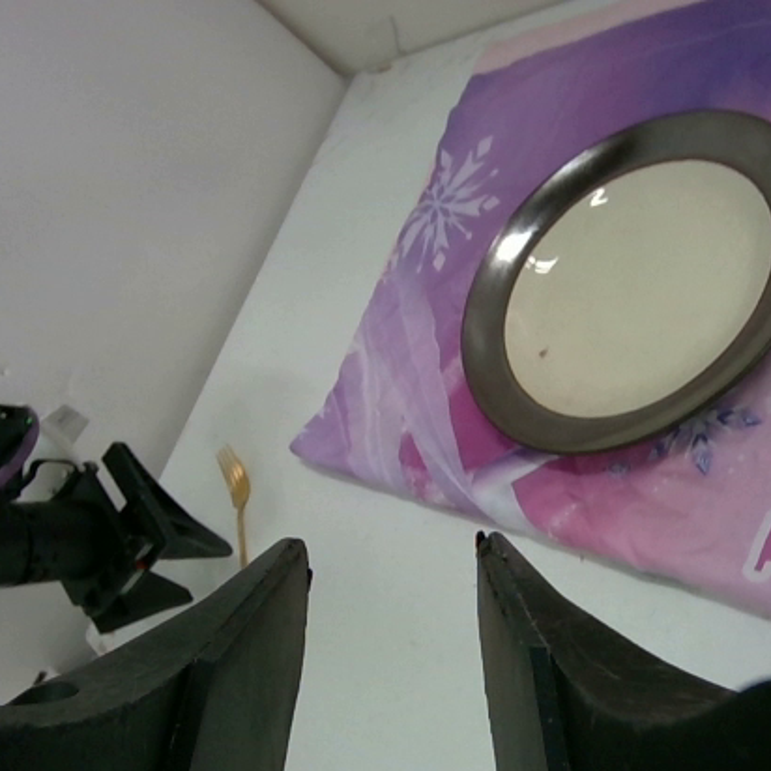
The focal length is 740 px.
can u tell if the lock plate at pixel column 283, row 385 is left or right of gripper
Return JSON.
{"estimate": null}
Point to the plate, then give the depth in cm. Return JSON.
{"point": [650, 281], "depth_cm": 43.3}
